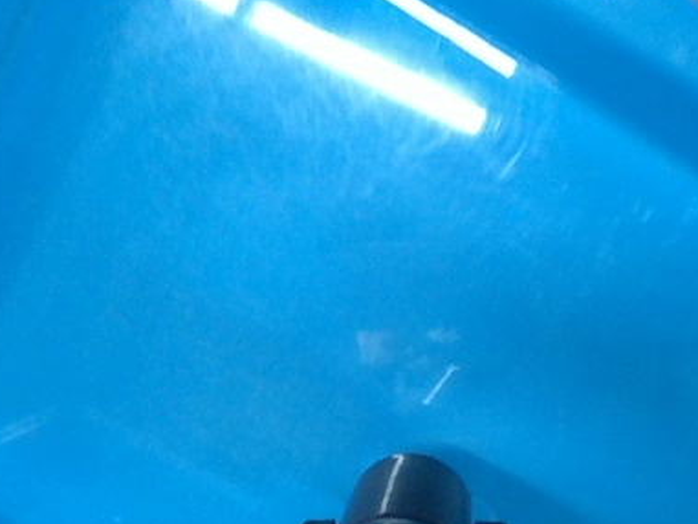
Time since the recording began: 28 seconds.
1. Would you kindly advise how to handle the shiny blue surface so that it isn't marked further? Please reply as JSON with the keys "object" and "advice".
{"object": "shiny blue surface", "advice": "Touch it gently and avoid dragging hard or sharp things across it."}
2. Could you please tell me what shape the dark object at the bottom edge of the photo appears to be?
It looks like a cylinder with a rounded end.
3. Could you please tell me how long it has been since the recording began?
It has been 28 seconds since the recording began.
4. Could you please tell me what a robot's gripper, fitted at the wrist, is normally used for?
Grasping and moving objects
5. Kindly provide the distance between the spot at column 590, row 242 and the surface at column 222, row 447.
11.4cm
